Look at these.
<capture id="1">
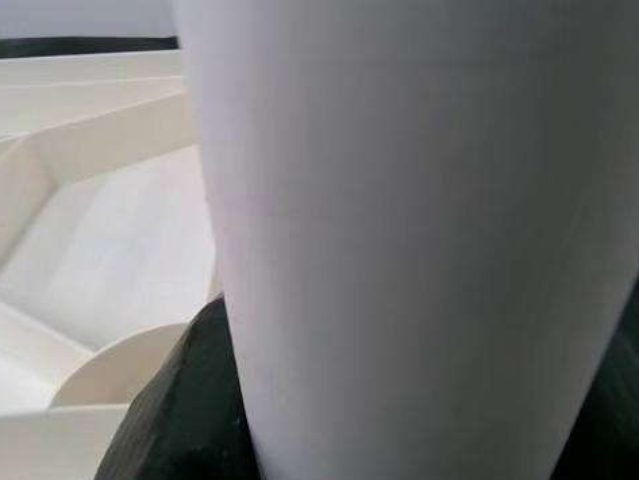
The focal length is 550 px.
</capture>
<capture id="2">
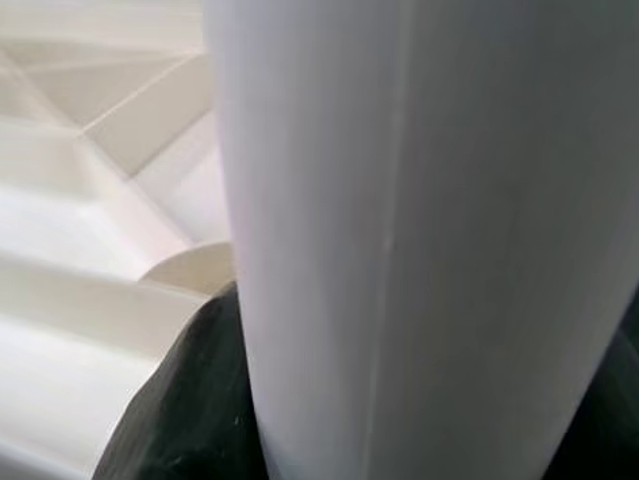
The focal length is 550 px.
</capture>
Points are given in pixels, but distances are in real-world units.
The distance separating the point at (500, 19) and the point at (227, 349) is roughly 4.6 cm.
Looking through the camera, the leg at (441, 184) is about 4.6 cm away.
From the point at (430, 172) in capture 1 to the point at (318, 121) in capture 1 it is 1.0 cm.
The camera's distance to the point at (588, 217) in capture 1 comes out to 4.8 cm.
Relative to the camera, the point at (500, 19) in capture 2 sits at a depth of 3.9 cm.
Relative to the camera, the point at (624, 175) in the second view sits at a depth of 4.7 cm.
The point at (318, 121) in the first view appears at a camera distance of 4.4 cm.
